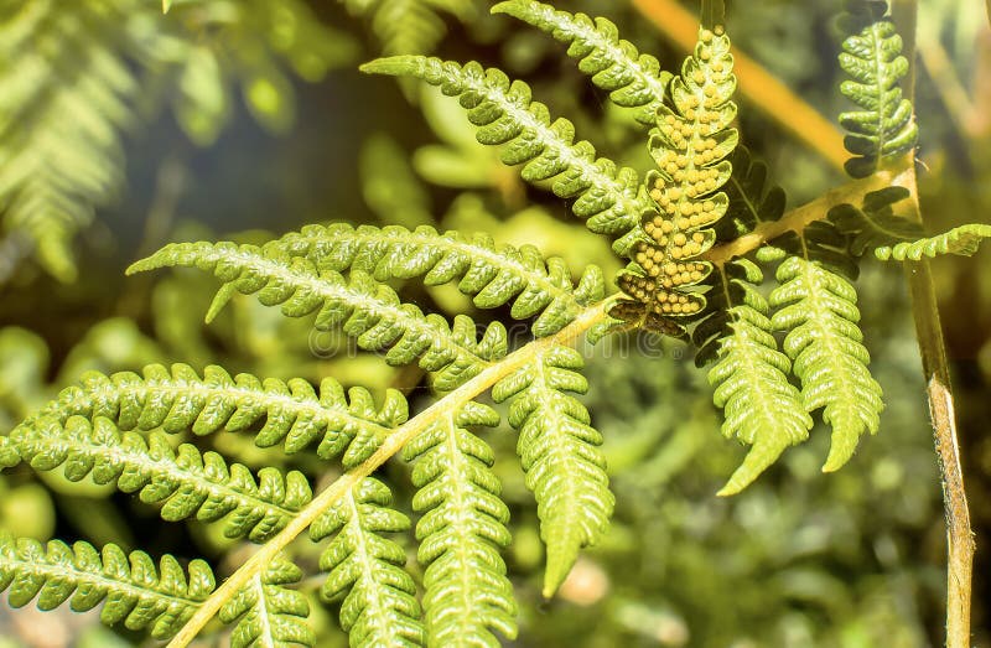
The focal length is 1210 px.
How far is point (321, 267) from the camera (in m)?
0.12
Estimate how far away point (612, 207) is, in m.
0.12
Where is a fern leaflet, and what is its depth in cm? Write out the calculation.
Pixel: (233, 409)
Endpoints: (58, 394), (404, 420)
Size in pixels = √((404 - 58)² + (420 - 394)²) = 347 px
Actual size ≈ 3.2 cm
Depth = focal length · actual size / size in pixels = 1210 · 3.2 / 347 = 11.2 cm
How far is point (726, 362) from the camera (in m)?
0.11
